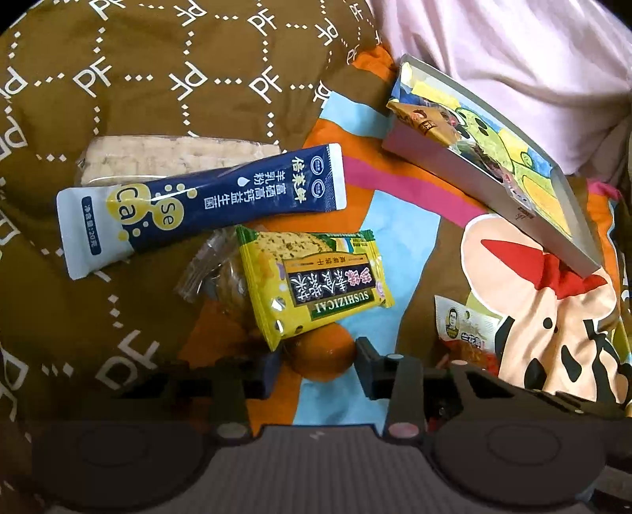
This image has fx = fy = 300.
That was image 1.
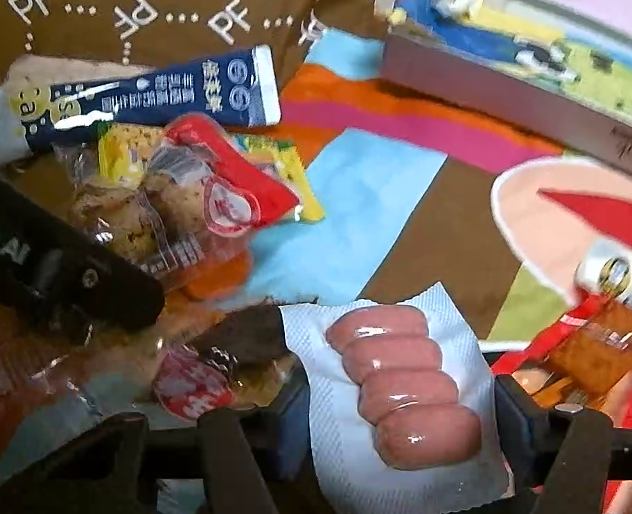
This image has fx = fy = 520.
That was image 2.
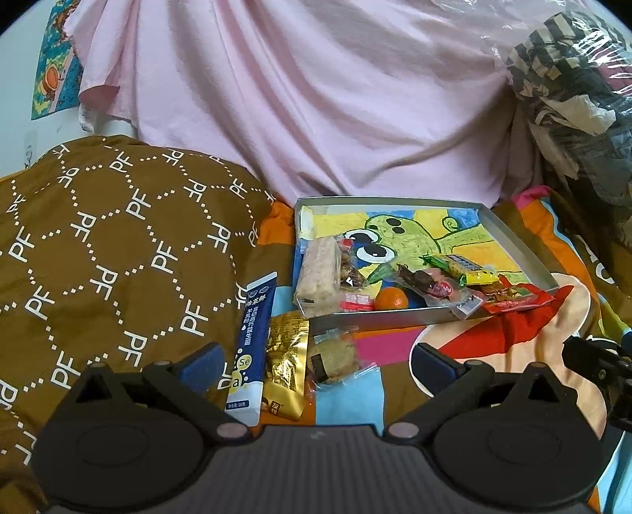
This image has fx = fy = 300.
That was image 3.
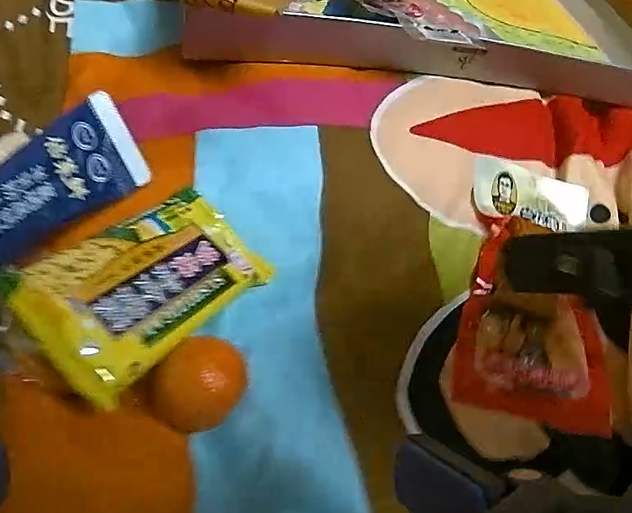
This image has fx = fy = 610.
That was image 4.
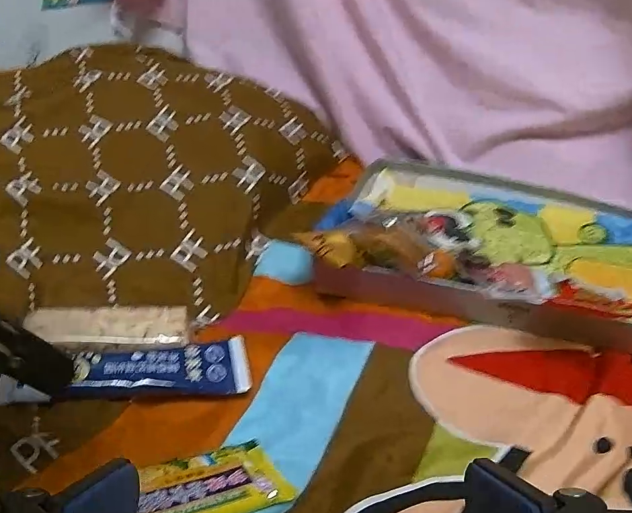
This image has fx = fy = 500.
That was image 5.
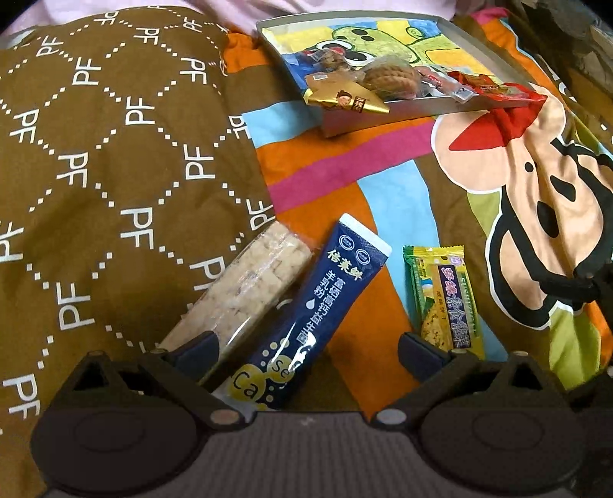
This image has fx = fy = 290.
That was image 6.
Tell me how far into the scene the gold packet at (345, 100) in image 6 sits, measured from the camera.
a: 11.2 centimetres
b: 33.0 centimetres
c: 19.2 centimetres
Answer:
c
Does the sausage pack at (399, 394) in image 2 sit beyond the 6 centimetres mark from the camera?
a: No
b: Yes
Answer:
b
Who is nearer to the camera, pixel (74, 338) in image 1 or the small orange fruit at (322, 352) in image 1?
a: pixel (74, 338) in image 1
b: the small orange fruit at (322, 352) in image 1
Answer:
a
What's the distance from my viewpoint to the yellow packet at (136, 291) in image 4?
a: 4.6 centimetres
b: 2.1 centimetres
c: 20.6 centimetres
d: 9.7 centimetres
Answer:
c
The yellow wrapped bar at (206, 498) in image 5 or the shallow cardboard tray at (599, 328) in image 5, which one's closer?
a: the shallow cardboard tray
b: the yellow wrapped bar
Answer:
b
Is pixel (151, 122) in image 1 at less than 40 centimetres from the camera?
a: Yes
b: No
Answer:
a
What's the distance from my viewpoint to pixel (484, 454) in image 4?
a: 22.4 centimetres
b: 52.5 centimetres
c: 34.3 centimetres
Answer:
a
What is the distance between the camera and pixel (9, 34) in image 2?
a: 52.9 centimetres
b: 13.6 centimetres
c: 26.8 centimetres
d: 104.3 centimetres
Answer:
c
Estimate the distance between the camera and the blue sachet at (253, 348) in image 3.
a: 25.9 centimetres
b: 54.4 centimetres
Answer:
a
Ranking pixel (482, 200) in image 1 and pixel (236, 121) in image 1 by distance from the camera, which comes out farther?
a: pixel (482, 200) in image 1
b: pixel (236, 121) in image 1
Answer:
a
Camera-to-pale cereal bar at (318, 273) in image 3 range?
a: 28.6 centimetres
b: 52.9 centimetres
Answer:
a
